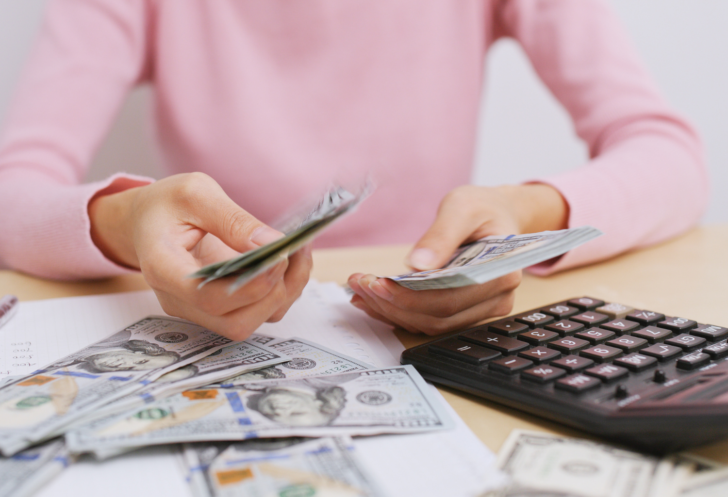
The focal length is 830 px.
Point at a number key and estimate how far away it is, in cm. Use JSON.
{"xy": [601, 353], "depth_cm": 38.7}
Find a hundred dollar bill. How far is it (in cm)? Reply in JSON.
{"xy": [276, 411], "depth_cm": 35.4}
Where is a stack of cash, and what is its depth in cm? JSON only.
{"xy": [496, 257], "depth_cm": 41.1}
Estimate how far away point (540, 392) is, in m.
0.357
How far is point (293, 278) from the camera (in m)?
0.422
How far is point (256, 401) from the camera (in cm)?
36.1
